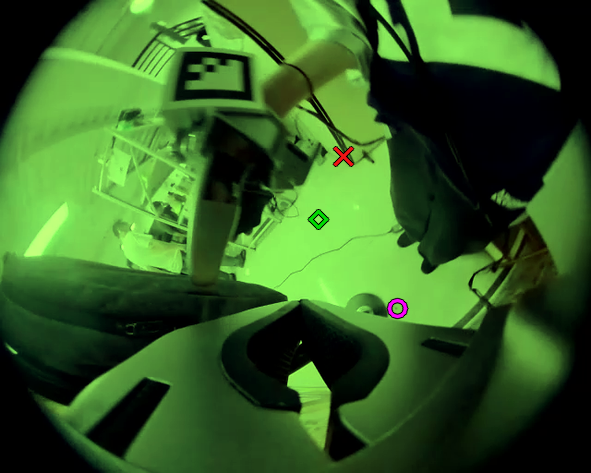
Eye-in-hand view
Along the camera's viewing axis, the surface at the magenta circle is 73 centimeters out.
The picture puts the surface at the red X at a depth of 125 centimeters.
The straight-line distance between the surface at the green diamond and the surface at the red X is 69 centimeters.
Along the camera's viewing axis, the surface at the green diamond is 135 centimeters out.
